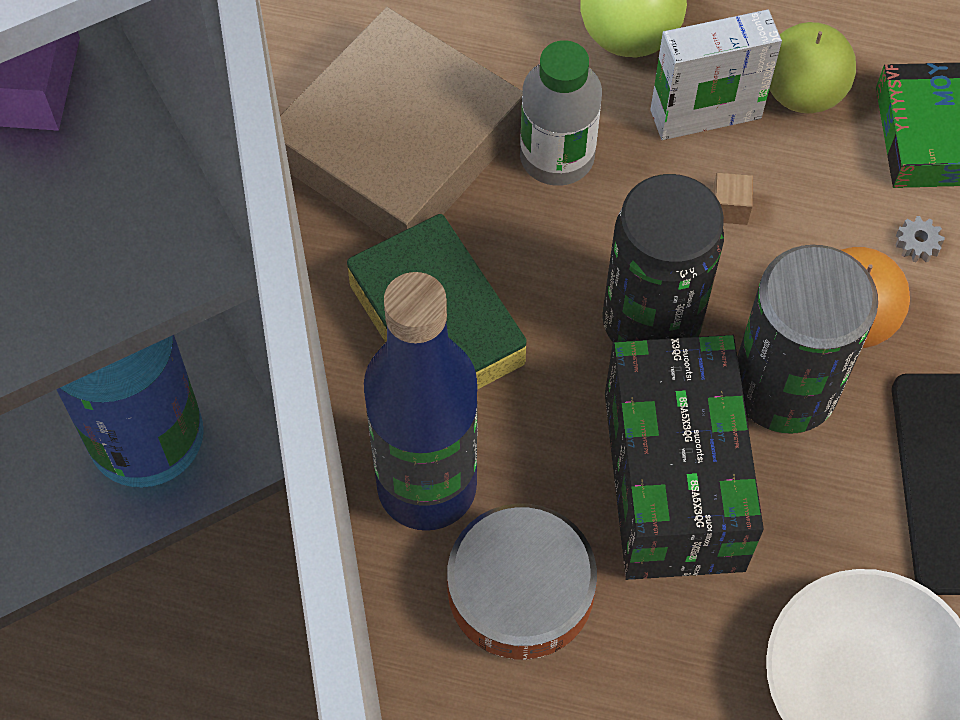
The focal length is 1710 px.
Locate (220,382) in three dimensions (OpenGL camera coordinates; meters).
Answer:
(-0.158, -0.014, -1.040)

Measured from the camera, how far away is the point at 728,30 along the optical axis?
1071mm

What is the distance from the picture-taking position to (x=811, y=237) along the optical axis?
1.104m

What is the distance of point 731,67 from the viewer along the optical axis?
1081 mm

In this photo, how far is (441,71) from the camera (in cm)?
111.7

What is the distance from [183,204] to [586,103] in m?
0.322

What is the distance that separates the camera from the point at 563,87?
104.1 cm

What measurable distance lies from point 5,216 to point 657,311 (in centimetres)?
37.8

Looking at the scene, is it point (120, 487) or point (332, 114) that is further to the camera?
point (332, 114)

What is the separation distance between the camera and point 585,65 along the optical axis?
3.409 ft

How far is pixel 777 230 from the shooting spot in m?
1.107

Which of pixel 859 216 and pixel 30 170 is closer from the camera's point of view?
pixel 30 170

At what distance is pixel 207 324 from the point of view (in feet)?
3.469

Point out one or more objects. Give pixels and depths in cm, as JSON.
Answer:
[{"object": "bottle", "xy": [422, 410], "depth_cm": 87.7}, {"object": "can", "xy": [804, 336], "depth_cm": 93.5}]

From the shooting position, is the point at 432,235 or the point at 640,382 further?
the point at 432,235

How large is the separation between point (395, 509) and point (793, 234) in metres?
0.321

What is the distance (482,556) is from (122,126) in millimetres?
314

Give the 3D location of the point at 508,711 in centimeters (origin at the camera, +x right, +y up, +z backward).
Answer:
(1.6, -19.8, -96.5)
